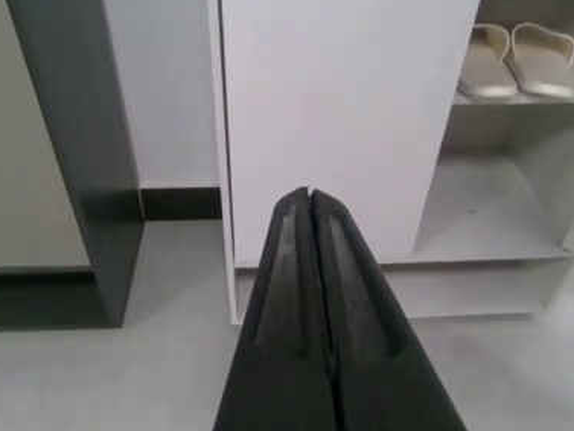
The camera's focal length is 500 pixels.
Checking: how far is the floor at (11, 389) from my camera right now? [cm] The depth of the floor at (11, 389) is 65.0 cm.
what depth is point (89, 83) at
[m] From the lens, point (89, 83) is about 0.612 m away.
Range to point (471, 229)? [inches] The camera sees point (471, 229) at a depth of 28.0 in.
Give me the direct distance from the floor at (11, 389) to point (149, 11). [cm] A string stretched from the floor at (11, 389) to point (149, 11) would measure 54.7 cm.
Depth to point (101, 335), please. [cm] Point (101, 335) has a depth from the camera of 71.5 cm.
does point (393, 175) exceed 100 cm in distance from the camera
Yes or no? No
